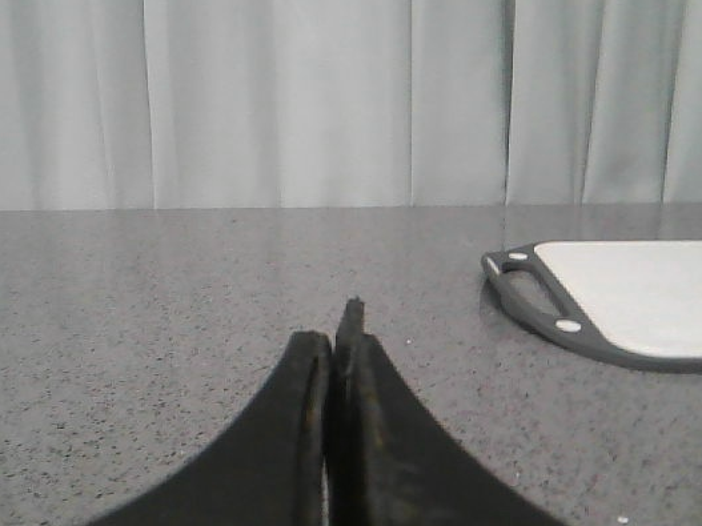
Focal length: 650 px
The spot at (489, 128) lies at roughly 0.76 metres from the camera.
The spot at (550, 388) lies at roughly 0.36 metres from the camera.
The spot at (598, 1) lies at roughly 0.72 metres from the camera.
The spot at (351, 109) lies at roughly 0.75 metres from the camera.
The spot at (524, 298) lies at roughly 0.46 metres from the camera.
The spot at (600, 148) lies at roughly 0.77 metres from the camera.
